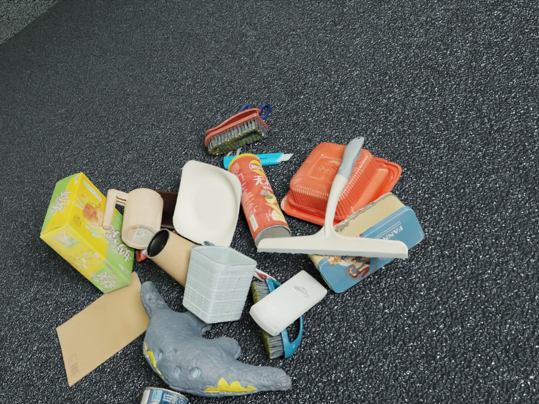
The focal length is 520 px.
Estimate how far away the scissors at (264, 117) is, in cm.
120.4
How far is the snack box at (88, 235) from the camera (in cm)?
106.5
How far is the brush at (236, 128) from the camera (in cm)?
115.7
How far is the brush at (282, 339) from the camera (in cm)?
83.7
